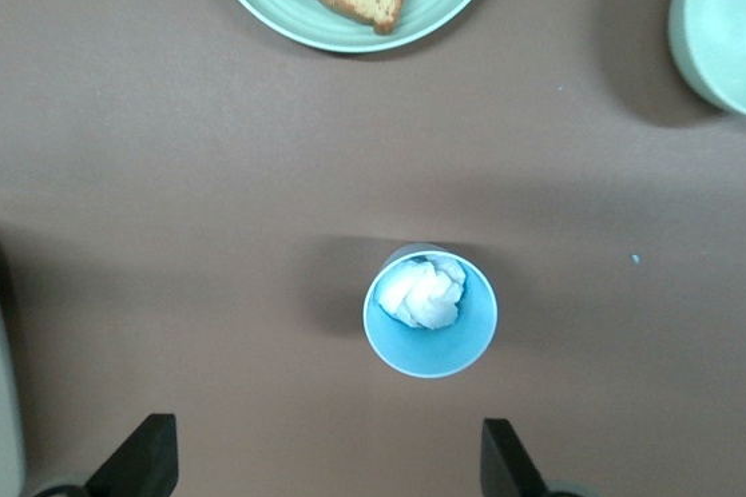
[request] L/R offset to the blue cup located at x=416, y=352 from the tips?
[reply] right: 4.5 cm
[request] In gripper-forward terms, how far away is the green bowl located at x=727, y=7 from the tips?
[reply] about 18.1 cm
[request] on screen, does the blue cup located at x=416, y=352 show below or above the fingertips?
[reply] above
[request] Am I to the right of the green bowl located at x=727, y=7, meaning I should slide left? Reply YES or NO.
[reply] NO
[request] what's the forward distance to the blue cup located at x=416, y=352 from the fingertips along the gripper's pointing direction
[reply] about 16.8 cm
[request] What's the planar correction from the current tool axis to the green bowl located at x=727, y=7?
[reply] right: 24.2 cm, up: 20.2 cm
